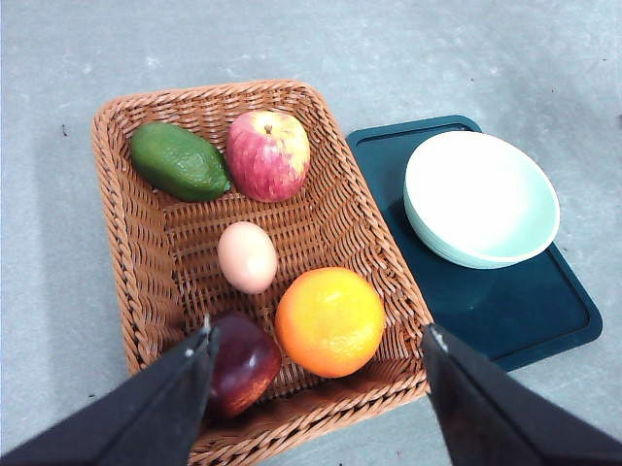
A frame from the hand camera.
The width across the avocado located at 180,161 works out to 0.05 metres.
The actual length of the avocado located at 180,161 is close to 0.09 metres.
In reality, the egg located at 248,256 is 0.04 metres wide.
Measured across, the apple located at 269,154 comes to 0.07 metres.
Judging from the image, the egg located at 248,256 is about 0.06 metres long.
Measured from the camera, the closer of the orange located at 329,321 and the apple located at 269,154 is the orange.
